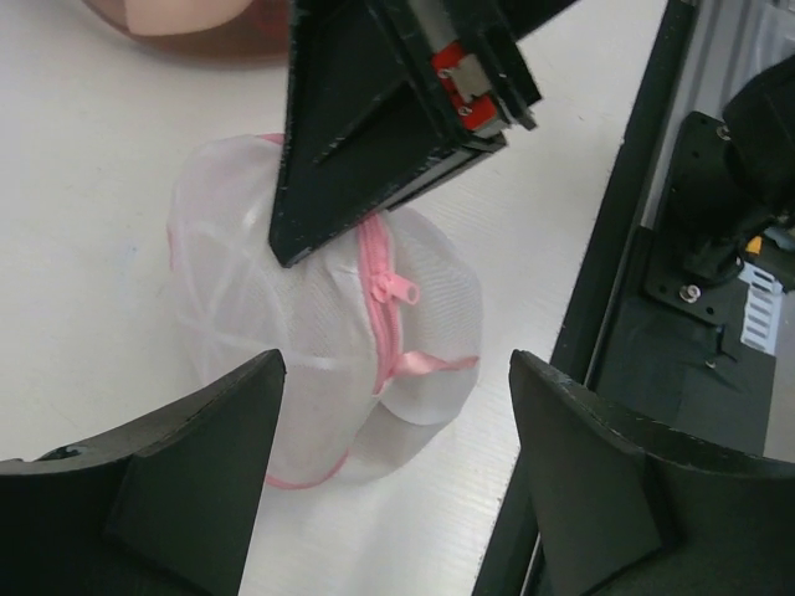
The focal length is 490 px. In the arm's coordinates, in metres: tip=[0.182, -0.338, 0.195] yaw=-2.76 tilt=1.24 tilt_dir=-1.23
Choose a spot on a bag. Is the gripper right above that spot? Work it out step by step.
Bag: pixel (374, 322)
Spot straight below the gripper: (384, 384)
Offset right in the image ≈ -0.006 m
Offset up in the image ≈ 0.018 m
Image right, in the arm's axes = (cos(yaw), sin(yaw)) = (cos(-2.76), sin(-2.76)) = (-0.928, -0.372)
Image up, in the arm's axes = (-sin(yaw), cos(yaw)) = (0.372, -0.928)
Move = offset right × image right + offset up × image up = -0.006 × (-0.928, -0.372) + 0.018 × (0.372, -0.928) = (0.012, -0.014) m
Goal = tip + move = (0.182, -0.338) + (0.012, -0.014) = (0.194, -0.352) m
Distance to move = √(0.012² + (-0.014)²) = 0.018 m
Lined up (within 0.02 m)? 0.018 < 0.02, so yes
